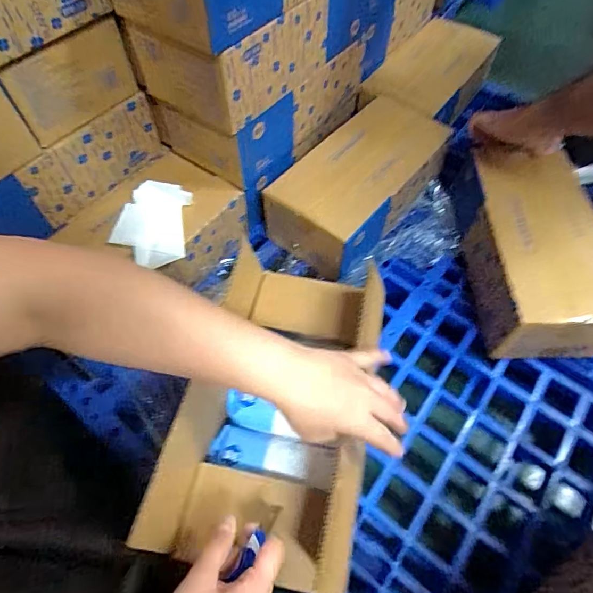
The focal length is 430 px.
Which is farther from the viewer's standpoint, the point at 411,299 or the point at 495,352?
the point at 411,299

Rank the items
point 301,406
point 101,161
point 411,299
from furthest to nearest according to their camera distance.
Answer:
point 411,299, point 101,161, point 301,406

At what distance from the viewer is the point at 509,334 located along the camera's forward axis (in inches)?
23.48

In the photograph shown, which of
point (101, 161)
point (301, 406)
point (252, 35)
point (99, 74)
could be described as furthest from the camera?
point (101, 161)

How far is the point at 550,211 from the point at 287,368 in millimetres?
513

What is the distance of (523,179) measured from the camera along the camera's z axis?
0.662 meters

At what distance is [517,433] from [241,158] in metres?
0.546

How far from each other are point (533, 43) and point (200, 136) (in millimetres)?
1423

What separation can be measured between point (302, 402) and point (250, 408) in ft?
0.526

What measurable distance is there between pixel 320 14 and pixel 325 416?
53.5 centimetres

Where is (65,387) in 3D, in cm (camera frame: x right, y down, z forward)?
(-32.5, 12.5, 62.5)

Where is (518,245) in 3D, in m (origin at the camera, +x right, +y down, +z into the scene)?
(0.327, -0.077, 0.619)

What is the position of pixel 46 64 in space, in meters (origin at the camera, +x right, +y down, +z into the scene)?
(-0.291, -0.270, 0.481)

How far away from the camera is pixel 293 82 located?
605 millimetres

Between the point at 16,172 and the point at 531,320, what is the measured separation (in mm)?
675

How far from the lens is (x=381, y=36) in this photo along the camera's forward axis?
766 mm

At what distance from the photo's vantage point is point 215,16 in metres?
0.433

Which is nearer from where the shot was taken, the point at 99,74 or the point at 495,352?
the point at 99,74

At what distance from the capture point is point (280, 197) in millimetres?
654

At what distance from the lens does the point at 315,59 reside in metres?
0.622

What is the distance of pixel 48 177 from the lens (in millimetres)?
567

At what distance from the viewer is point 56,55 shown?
485 mm

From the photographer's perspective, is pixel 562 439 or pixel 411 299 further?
pixel 411 299
